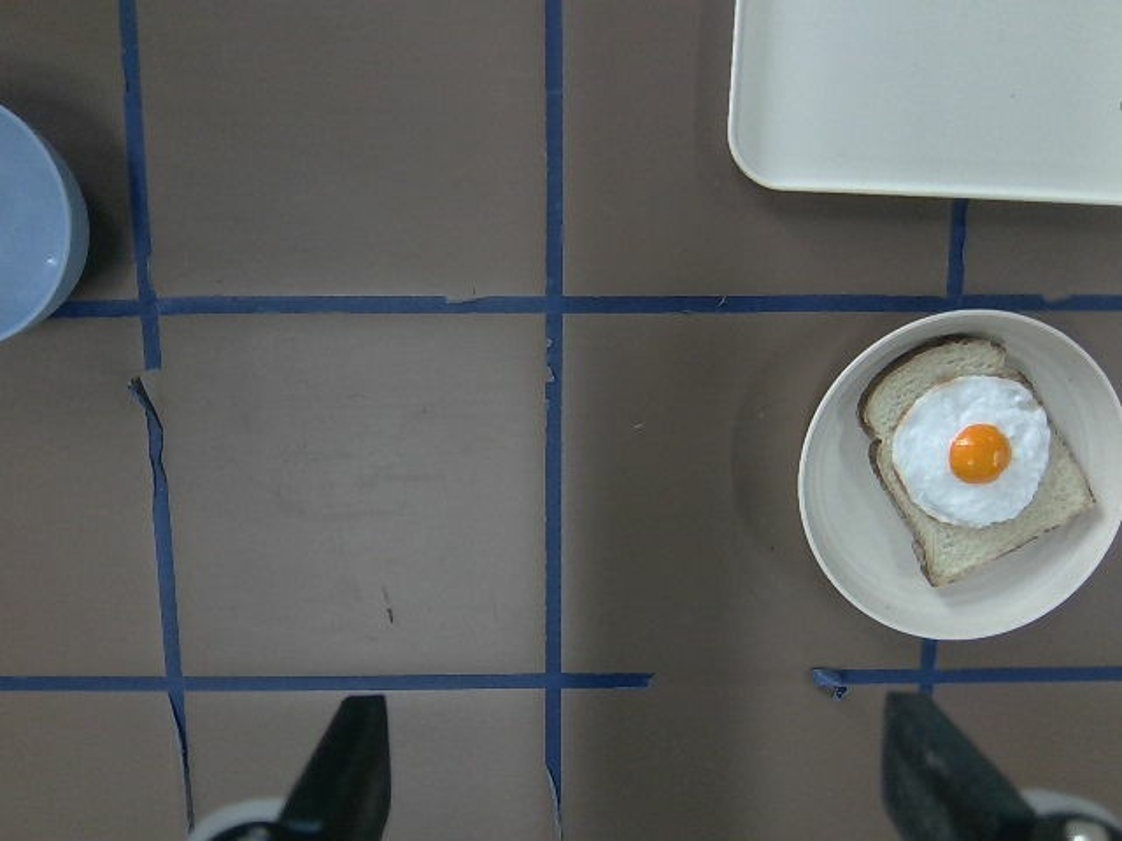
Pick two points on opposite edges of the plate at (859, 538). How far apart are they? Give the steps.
Real span ≈ 19.9 cm
Edges: (959, 312), (959, 638)
Span in the image = 638 − 312 = 326 px
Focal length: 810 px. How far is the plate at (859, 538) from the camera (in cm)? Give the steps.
Distance from the camera = focal length × real span ÷ span in the image = 810 × 19.9 ÷ 326 = 49.4 cm
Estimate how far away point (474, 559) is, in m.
0.51
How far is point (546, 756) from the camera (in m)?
0.53
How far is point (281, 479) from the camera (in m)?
0.50
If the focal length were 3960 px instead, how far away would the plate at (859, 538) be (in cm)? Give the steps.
Distance from the camera = focal length × real span ÷ span in the image = 3960 × 19.9 ÷ 326 = 241.7 cm
